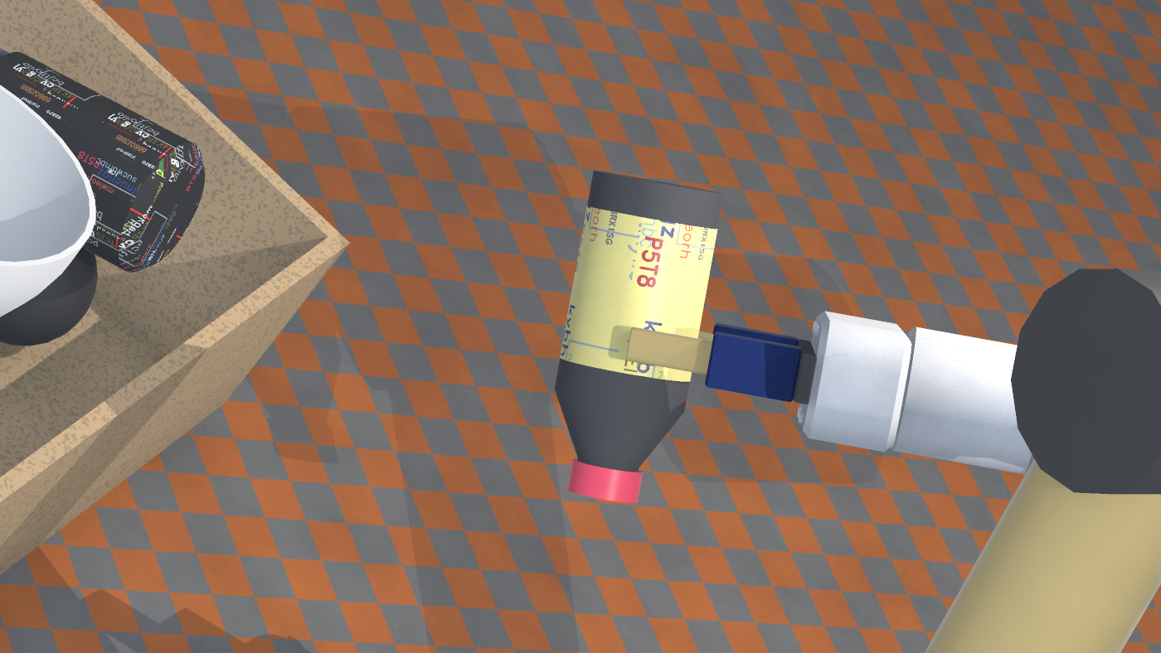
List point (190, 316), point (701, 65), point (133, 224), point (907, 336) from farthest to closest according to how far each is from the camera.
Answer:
point (701, 65), point (190, 316), point (133, 224), point (907, 336)

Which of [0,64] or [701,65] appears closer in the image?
[0,64]

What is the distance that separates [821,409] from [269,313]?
33.1cm

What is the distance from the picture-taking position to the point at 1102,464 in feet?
5.17

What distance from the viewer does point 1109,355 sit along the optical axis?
157.4 centimetres

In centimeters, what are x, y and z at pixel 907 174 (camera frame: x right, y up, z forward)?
(19.2, 8.9, 257.3)

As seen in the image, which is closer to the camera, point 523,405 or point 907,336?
point 907,336

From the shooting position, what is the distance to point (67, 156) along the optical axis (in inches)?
75.45

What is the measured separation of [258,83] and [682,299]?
1.731 ft

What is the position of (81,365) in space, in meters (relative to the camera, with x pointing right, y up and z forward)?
(-0.234, -0.018, 2.055)

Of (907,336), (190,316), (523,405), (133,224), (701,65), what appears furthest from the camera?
(701,65)

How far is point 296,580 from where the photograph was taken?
2044mm

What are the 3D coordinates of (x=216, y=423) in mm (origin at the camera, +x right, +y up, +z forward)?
(-173, -46, 2086)

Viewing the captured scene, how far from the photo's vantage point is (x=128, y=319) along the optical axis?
6.874 ft

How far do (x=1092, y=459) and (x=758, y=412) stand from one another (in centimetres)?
76.1

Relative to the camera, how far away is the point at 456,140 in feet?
7.69

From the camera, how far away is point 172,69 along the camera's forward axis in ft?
7.38

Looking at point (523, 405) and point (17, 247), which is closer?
point (17, 247)

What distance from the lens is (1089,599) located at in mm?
1615

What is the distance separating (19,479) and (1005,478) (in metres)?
0.77

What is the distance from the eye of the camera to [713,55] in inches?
100.04

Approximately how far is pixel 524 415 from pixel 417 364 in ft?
0.21

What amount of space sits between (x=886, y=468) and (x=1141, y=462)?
805mm
